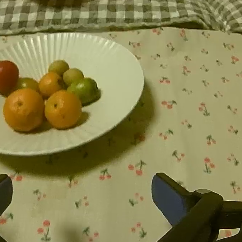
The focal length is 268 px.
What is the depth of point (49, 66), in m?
0.33
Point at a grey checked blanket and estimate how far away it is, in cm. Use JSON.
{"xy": [46, 9], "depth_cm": 44.6}
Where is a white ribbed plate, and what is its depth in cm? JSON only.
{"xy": [111, 66], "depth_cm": 31.7}
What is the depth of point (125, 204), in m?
0.22
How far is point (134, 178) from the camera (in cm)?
23.5
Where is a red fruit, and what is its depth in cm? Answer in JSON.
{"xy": [3, 76], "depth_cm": 30.2}
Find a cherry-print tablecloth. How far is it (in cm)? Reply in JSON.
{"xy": [226, 124], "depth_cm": 26.8}
